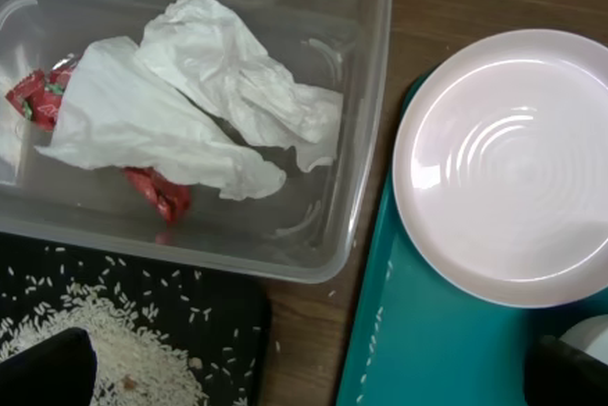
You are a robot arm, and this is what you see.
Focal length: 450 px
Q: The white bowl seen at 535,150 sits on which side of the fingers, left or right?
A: I'm going with right.
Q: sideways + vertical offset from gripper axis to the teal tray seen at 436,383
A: About 8.9 centimeters to the right and 19.0 centimeters down.
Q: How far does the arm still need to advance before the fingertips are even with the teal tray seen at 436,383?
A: Around 15.9 centimeters forward.
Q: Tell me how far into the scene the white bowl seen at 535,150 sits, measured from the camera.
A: That's 32.3 centimeters.
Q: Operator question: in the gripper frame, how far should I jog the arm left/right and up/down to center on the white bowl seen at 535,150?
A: To center the white bowl seen at 535,150 on the tool axis, the gripper moves 16.0 centimeters to the right and 4.2 centimeters down.
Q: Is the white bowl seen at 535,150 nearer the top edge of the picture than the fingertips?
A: Yes.
